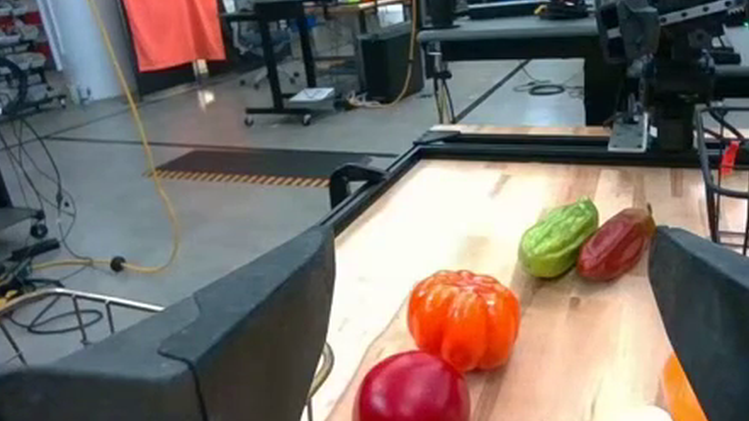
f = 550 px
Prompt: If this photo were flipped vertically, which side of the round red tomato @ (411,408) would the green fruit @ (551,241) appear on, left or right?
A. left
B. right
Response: B. right

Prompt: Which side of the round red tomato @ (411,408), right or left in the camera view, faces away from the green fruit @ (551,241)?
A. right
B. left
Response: B. left

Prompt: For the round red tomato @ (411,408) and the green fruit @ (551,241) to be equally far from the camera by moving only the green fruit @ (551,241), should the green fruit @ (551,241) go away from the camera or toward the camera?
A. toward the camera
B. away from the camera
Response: A. toward the camera

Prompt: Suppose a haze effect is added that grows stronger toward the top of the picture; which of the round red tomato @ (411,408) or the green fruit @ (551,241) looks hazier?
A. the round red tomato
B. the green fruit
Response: B. the green fruit

